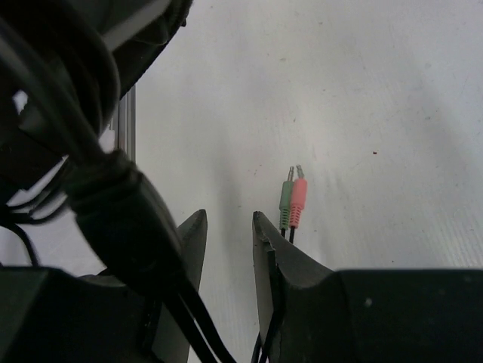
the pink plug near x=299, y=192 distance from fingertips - 3 inches
